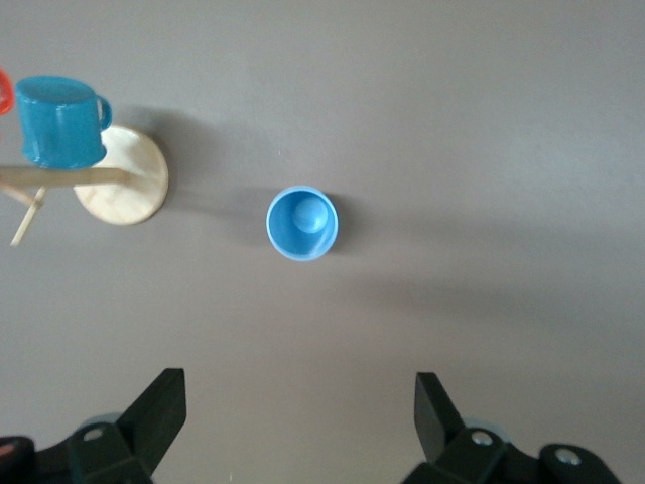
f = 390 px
- the point at x=470, y=383 distance from viewpoint: 562 mm.
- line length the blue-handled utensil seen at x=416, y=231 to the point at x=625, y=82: Can't see any blue-handled utensil.
- blue cup in frame: Yes.
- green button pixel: Can't see any green button.
